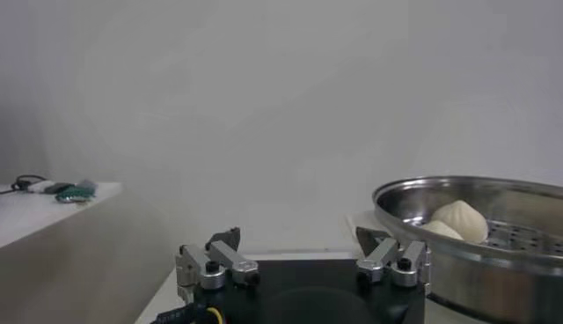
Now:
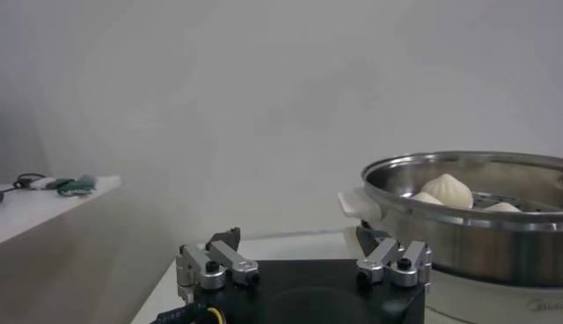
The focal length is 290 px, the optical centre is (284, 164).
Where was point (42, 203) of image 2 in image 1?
[40, 209]
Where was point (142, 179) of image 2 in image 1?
[144, 186]
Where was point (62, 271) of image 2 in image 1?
[57, 276]
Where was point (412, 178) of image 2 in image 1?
[424, 202]
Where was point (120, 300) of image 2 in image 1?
[115, 309]
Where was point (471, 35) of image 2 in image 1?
[489, 57]
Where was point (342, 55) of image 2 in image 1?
[355, 70]
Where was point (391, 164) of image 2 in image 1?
[404, 186]
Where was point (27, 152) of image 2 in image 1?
[32, 153]
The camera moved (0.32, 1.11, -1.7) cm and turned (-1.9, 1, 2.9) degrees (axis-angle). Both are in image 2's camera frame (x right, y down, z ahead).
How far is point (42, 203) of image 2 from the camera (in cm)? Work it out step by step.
Same point in image 1: (40, 209)
Lens distortion: small
With the camera's turn undone = (40, 209) rotated by (1.9, -1, -2.9) degrees = (35, 212)
Parallax in y = 212 − 203 = 9 px, too small to triangulate
Depth by eye ≈ 45.5 cm
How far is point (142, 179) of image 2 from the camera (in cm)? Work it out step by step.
Same point in image 1: (144, 186)
Lens distortion: small
With the camera's turn undone = (144, 186) rotated by (1.9, -1, -2.9) degrees = (139, 184)
Parallax in y = 184 − 179 = 5 px, too small to triangulate
Depth by eye ≈ 70.7 cm
